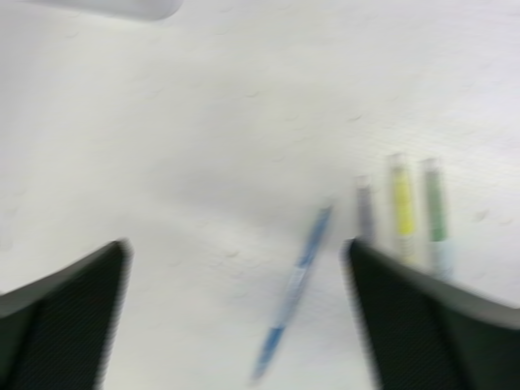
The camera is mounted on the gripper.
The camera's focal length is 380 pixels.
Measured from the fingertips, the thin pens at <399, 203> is 14.8 cm away.
